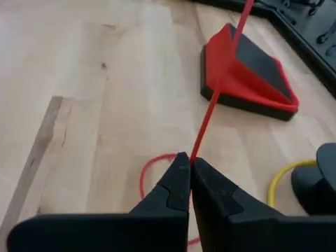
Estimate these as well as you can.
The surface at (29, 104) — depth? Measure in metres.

About 0.19 metres.

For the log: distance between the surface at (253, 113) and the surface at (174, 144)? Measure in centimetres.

About 11 centimetres.

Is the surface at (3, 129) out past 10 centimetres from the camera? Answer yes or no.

Yes.

